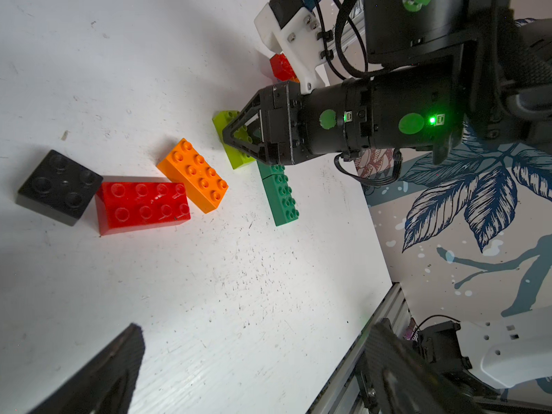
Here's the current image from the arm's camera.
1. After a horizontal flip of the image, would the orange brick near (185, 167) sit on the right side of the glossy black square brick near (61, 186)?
no
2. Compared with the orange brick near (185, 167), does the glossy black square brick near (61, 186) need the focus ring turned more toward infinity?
no
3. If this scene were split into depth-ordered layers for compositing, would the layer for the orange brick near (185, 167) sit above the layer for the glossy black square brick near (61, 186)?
no
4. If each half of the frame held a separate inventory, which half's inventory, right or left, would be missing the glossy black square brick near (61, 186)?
right
